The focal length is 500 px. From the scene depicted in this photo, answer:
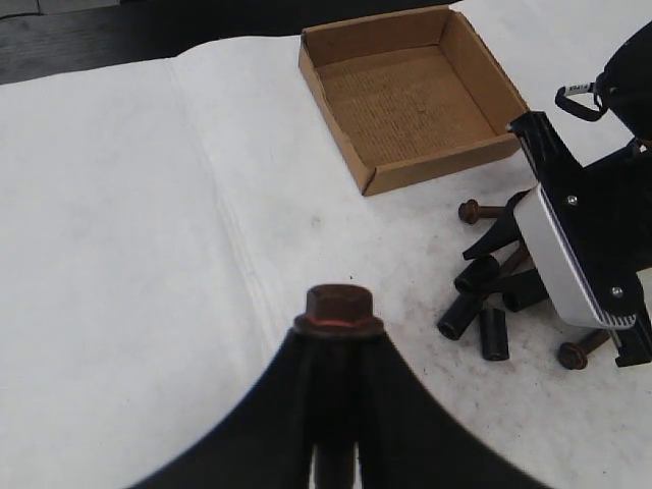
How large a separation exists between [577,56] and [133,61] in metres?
0.441

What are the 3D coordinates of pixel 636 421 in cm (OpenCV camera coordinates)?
(21.4, 13.7, 35.0)

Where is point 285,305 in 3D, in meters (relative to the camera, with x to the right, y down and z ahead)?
(-0.029, 0.058, 0.351)

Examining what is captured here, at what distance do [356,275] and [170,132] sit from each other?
0.188 meters

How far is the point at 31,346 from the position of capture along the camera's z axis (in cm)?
31.3

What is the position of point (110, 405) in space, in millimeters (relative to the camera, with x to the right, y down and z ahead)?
(-129, 110, 304)

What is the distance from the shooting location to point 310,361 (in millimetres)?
98

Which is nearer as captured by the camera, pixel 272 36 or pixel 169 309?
pixel 169 309

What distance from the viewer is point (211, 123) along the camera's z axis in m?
0.416

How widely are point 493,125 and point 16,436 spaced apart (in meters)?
0.426

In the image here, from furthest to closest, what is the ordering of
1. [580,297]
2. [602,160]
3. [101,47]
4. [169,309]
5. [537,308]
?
[101,47], [537,308], [169,309], [602,160], [580,297]

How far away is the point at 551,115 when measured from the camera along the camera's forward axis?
1.588 ft

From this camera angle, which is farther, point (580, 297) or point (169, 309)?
point (169, 309)

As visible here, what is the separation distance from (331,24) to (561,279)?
0.989ft

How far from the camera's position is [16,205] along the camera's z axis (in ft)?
1.168

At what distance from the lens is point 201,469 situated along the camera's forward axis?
6.4 cm

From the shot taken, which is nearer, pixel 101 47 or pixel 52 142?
pixel 52 142

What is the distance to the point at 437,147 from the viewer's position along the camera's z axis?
0.442 m

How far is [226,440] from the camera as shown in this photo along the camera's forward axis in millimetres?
72

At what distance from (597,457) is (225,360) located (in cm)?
25.2

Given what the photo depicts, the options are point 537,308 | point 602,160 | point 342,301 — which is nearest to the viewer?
point 342,301

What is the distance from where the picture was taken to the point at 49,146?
38.3 cm

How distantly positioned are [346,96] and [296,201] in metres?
0.122
